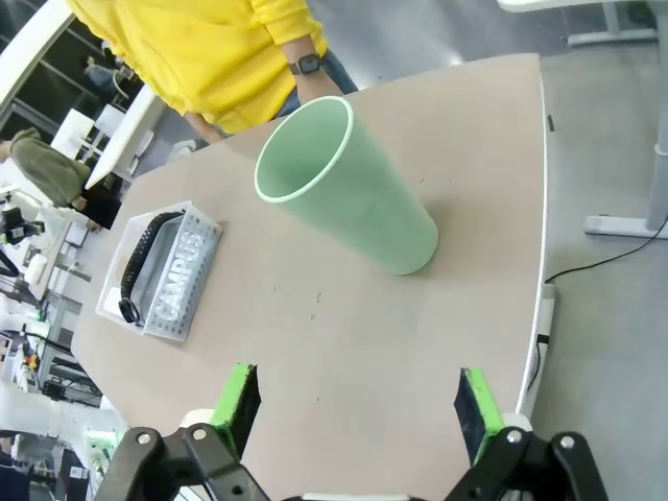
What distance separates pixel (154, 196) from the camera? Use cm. The depth is 88 centimeters.
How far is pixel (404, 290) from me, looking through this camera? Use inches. Maybe 13 inches.
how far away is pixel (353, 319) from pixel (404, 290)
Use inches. Best guess: 2 inches.
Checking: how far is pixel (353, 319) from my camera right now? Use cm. Pixel (353, 319) sits about 36 centimeters away.
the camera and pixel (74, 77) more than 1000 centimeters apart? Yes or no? No.
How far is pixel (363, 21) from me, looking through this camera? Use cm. It's roughly 215 centimeters from the lens.
